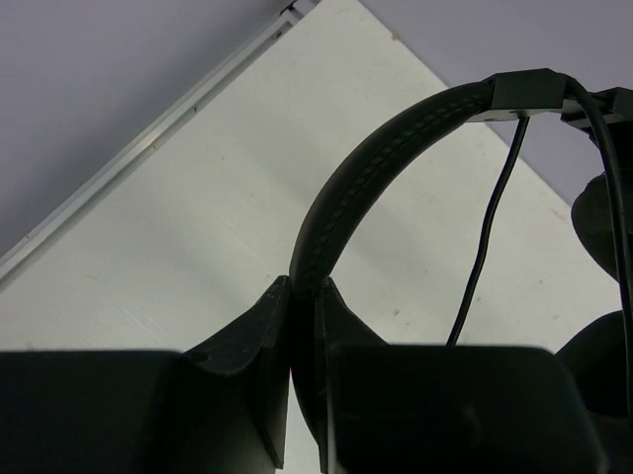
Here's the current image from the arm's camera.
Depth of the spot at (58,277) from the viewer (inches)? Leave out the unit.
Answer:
15.1
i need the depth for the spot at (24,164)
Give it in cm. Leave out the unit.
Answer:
33.9
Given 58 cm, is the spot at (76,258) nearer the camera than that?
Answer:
yep
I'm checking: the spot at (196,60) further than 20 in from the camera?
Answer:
nope
